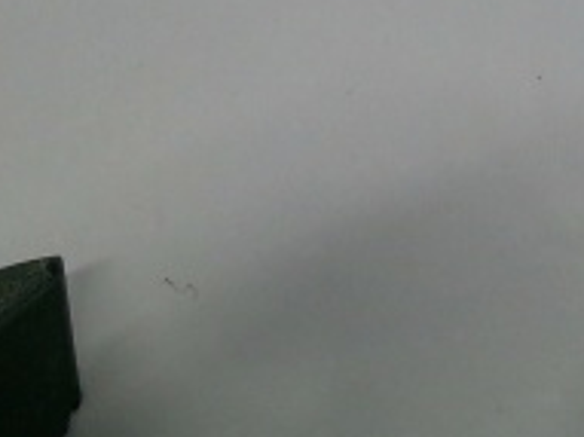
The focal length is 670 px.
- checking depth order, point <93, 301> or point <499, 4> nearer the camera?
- point <93, 301>
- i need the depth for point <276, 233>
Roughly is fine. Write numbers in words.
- eleven centimetres
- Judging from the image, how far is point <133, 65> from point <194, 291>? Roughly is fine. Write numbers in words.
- five centimetres
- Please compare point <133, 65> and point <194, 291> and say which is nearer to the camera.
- point <194, 291>
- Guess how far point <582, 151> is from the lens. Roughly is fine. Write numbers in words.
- eleven centimetres
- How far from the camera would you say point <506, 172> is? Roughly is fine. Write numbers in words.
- eleven centimetres
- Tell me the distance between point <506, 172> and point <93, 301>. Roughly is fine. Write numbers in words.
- seven centimetres
